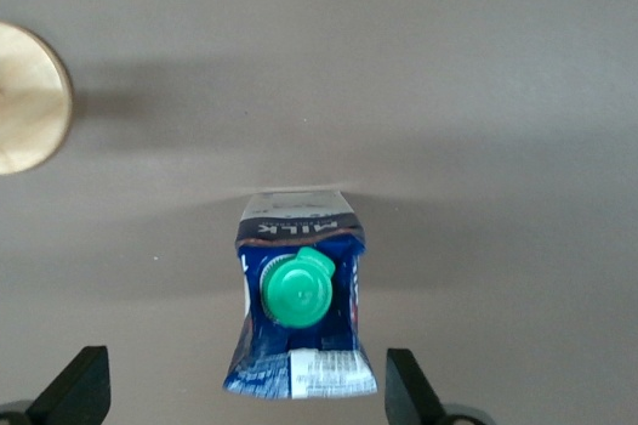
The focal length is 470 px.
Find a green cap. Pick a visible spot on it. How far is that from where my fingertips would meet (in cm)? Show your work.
Where the fingertips would meet: pixel (247, 376), depth ≈ 16.4 cm
Green cap: pixel (295, 283), depth ≈ 20.4 cm
Forward = object depth - fingertip depth = 20.4 - 16.4 = 4.0 cm
Right of the fingertips ≈ 1.8 cm
Down from the fingertips ≈ -2.5 cm
Distance = sqrt(forward^2 + right^2 + down^2) = sqrt(4.0^2 + 1.8^2 + (-2.5)^2) = 5.0 cm
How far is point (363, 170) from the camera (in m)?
0.393
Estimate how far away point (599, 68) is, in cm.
37.8
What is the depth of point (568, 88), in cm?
38.1
